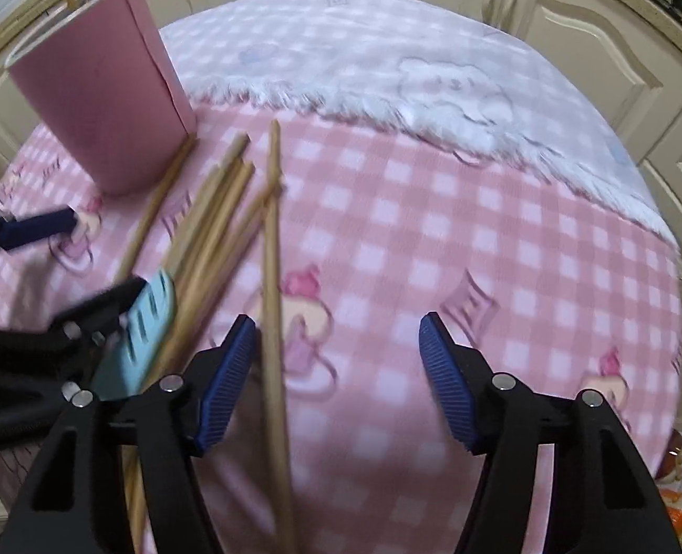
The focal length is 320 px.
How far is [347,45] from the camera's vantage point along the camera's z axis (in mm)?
192

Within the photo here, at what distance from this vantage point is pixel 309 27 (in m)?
0.205

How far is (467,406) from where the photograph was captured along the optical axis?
2.99 inches

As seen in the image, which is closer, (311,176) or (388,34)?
(311,176)

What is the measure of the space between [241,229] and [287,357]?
62mm

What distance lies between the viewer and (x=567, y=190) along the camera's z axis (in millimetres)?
147

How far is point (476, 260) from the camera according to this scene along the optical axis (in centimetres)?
13.6

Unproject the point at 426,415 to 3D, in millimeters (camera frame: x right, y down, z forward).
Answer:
(33, 55, 116)

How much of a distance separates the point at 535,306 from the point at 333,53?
204mm

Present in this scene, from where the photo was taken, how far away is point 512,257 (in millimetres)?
136

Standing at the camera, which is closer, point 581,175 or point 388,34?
point 581,175

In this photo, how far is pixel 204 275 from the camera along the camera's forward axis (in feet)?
0.441

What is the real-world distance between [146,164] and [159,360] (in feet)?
0.343

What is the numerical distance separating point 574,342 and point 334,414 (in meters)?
0.111

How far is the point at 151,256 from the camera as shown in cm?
14.3

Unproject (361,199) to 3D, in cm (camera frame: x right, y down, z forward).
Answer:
(1.0, -3.6, 14.9)

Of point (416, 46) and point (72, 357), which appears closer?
point (72, 357)

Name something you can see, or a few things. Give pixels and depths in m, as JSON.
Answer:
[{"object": "white fluffy bear-print cloth", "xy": [441, 81], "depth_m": 0.172}]
